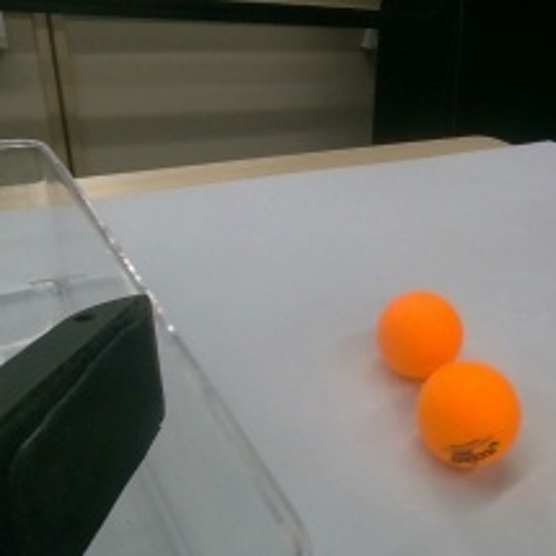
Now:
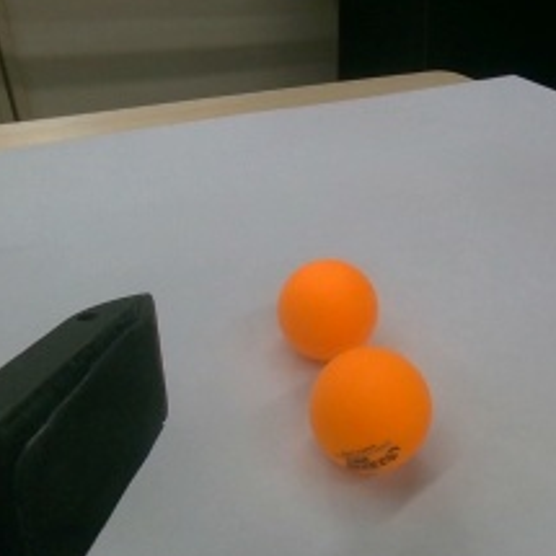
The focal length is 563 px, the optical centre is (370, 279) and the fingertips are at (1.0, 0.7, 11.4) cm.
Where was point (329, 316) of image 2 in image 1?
[425, 338]
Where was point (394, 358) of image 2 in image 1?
[488, 370]
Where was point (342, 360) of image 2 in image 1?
[443, 371]
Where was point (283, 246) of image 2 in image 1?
[364, 284]
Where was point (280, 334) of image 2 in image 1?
[378, 355]
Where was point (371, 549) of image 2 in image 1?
[474, 530]
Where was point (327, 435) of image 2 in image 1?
[433, 432]
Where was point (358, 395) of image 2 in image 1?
[460, 398]
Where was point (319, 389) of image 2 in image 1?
[424, 394]
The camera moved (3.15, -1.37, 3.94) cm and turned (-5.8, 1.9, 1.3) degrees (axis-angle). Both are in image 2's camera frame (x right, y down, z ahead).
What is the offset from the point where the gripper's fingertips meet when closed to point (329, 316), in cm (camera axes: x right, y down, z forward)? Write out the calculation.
In image 1: (425, 338)
Lens distortion: small
Corrected for the turn = (425, 338) rotated by (5.8, -1.9, -1.3) degrees = (407, 280)
Parallax in x = 407 - 329 = 78 px
Pixels from centre = 407 - 370 = 37 px
Depth = (focal length · move right - pixels from centre · move ahead) / parallax = (563 · 3.15 - 37 · 3.94) / 78 = (1773.45 - 145.78) / 78 = 1627.67 / 78 = 20.9 cm
Right of the camera = (x - centre x) · depth / focal length = (329 - 370) · 20.9 / 563 = -1.5 cm
Down from the camera = (y - centre y) · depth / focal length = (316 - 279) · 20.9 / 563 = 1.4 cm
From the fingertips = (right, down, depth) - fingertips = (-1.5, 1.4, 20.9) - (1.0, 0.7, 11.4) = (-2.5, 0.7, 9.5) cm
Between the fingers? no
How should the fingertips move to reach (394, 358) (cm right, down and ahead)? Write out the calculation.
In image 1: (488, 370)
Lens distortion: small
Corrected for the turn = (488, 370) rotated by (5.8, -1.9, -1.3) degrees = (469, 309)
Parallax in x = 469 - 394 = 75 px
Pixels from centre = 469 - 370 = 99 px
Depth = (focal length · move right - pixels from centre · move ahead) / parallax = (563 · 3.15 - 99 · 3.94) / 75 = (1773.45 - 390.06) / 75 = 1383.39 / 75 = 18.4 cm
Right of the camera = (x - centre x) · depth / focal length = (394 - 370) · 18.4 / 563 = 0.8 cm
Down from the camera = (y - centre y) · depth / focal length = (358 - 279) · 18.4 / 563 = 2.6 cm
From the fingertips = (right, down, depth) - fingertips = (0.8, 2.6, 18.4) - (1.0, 0.7, 11.4) = (-0.2, 1.9, 7.0) cm
Between the fingers? no
